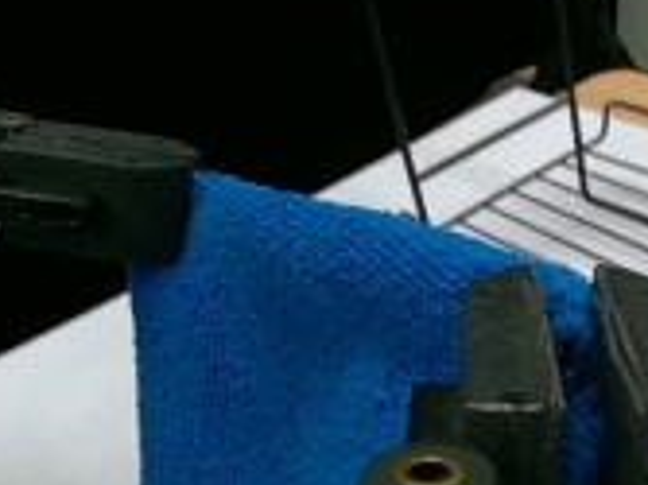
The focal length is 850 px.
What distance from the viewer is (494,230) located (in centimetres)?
46.9

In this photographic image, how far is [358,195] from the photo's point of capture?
550 millimetres

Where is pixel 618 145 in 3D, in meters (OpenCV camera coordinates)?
(0.184, -0.061, 0.509)

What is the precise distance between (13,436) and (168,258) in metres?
0.280

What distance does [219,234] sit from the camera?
190 mm

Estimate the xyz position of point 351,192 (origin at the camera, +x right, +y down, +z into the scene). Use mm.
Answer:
(20, -32, 557)

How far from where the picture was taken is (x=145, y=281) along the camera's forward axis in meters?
0.205

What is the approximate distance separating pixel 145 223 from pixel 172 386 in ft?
0.120

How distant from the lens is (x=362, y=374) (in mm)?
140

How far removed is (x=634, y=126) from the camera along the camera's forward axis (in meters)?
0.523

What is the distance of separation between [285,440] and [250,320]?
0.088ft

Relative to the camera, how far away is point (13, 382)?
1.566ft

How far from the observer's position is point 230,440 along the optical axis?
182 mm

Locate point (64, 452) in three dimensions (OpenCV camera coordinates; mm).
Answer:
(-118, 98, 417)

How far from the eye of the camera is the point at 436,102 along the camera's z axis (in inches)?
64.70
